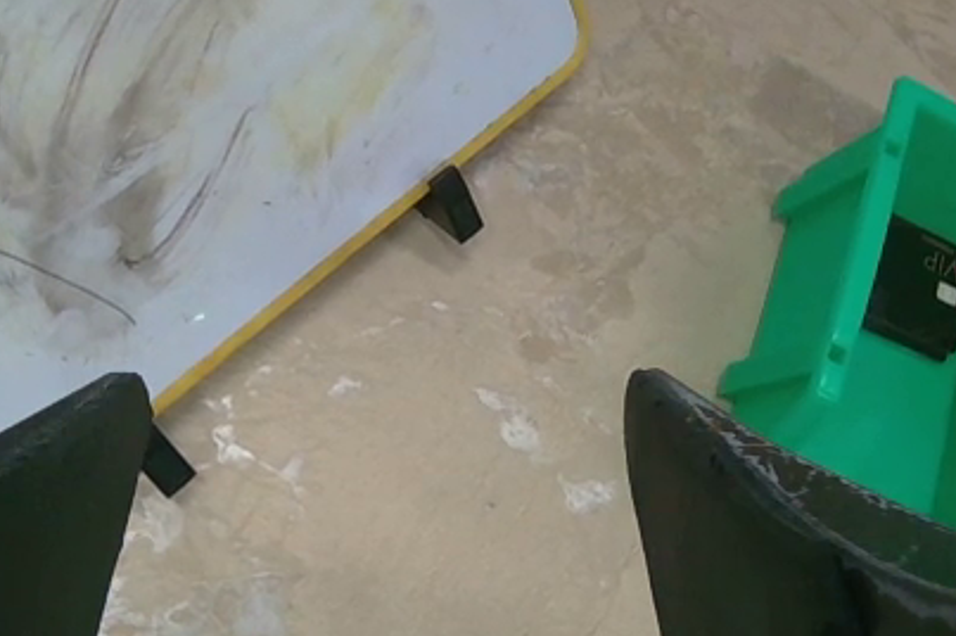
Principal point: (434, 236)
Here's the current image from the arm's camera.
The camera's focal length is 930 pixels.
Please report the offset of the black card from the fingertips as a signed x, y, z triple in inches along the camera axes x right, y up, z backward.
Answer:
(9.2, -0.1, -10.9)
